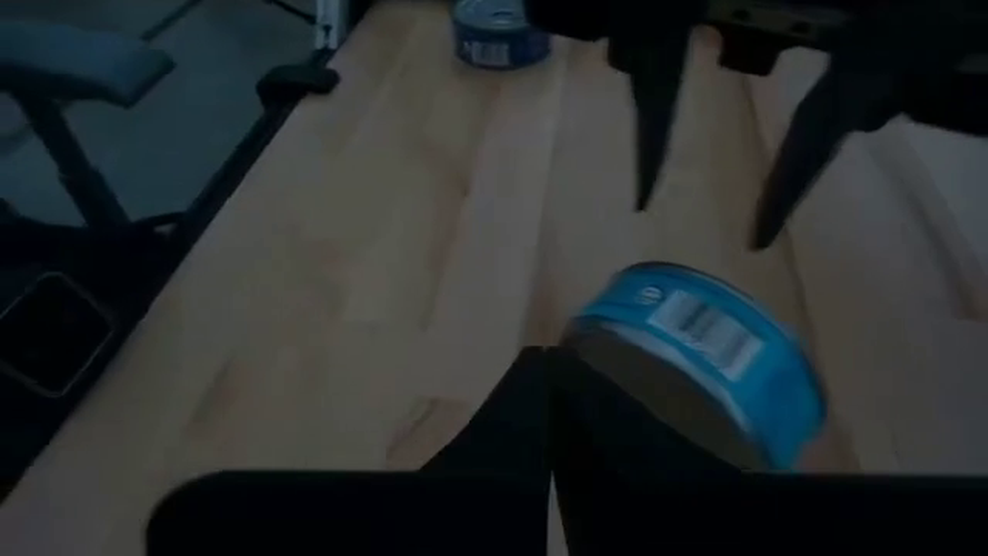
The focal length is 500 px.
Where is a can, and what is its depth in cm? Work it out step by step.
Position in the image: (673, 332)
Edge pixels: (609, 285), (809, 437)
Size in pixels = √((809 - 609)² + (437 - 285)²) = 251 px
Real size ≈ 7.3 cm
Depth = focal length × real size / size in pixels = 500 × 7.3 / 251 = 14.5 cm
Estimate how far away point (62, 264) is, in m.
0.221
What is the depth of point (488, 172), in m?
0.320
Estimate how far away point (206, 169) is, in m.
0.354
